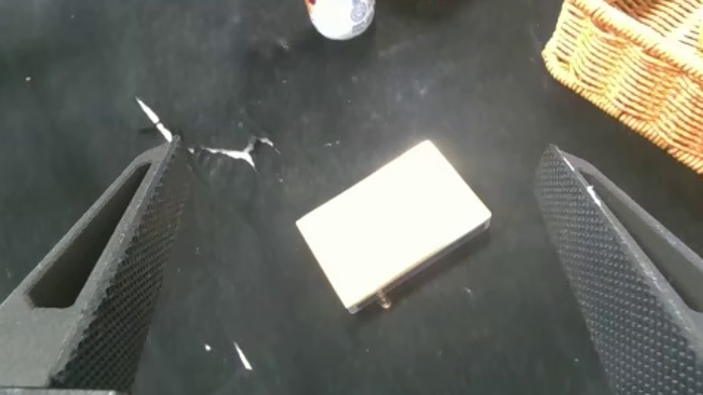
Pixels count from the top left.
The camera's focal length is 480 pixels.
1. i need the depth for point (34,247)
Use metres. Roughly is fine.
Looks like 0.34 m.
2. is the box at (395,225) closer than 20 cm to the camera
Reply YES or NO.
NO.
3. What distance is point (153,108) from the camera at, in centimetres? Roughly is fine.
37 cm.
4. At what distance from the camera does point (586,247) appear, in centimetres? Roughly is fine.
Point (586,247) sits about 11 cm away.
